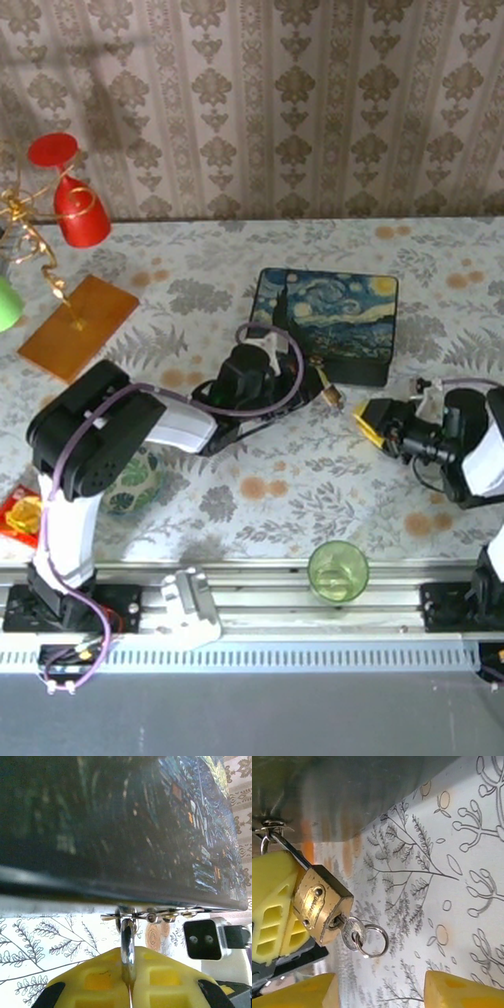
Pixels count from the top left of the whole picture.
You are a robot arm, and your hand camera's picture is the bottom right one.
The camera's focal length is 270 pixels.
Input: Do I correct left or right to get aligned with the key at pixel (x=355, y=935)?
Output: Left.
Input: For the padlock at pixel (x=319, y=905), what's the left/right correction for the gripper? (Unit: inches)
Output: Left by 1.1 in.
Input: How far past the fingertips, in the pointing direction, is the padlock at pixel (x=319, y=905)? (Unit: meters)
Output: About 0.036 m.
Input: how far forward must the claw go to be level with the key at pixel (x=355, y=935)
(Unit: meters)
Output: About 0.027 m.
